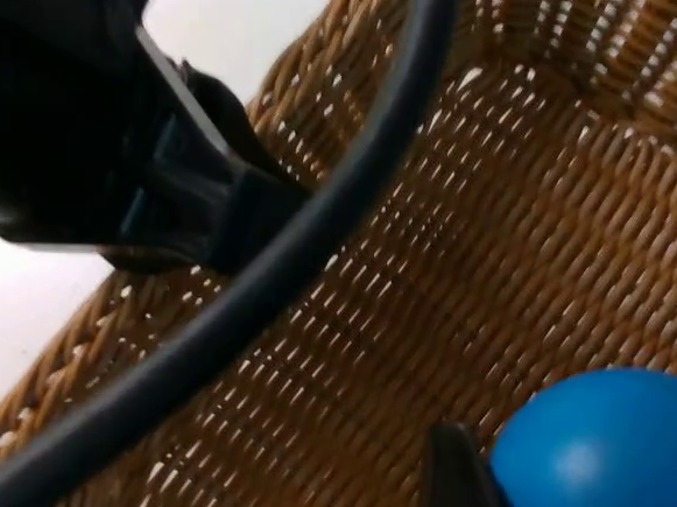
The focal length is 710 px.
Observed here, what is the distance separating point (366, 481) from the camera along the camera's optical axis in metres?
0.280

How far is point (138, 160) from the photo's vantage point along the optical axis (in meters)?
0.148

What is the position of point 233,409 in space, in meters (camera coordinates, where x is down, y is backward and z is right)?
(0.065, -0.291, -0.043)

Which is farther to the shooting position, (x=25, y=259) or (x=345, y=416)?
(x=25, y=259)

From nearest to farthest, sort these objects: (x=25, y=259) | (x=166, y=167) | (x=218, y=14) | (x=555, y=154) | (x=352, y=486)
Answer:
(x=166, y=167) → (x=352, y=486) → (x=555, y=154) → (x=25, y=259) → (x=218, y=14)

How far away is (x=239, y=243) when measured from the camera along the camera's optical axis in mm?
157

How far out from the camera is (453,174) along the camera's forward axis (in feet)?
1.032

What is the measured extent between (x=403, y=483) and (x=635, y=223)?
14.6cm

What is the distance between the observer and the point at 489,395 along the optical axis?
286 millimetres

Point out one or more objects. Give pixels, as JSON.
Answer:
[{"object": "blue ball", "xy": [600, 455]}]

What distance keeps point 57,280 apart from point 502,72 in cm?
24.2

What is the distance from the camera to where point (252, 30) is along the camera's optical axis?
40.6 centimetres

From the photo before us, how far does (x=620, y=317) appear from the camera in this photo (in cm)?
29.3

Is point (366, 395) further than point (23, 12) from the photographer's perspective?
Yes

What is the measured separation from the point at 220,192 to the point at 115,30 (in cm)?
3.7

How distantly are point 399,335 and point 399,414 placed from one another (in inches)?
1.29

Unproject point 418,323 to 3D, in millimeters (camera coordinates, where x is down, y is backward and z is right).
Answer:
(29, -298, 34)

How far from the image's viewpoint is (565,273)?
11.79 inches
